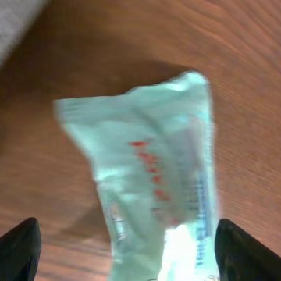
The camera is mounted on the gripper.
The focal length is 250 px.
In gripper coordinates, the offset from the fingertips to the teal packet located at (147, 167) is 1.2 centimeters right, 0.1 centimeters up and 4.7 centimeters forward.
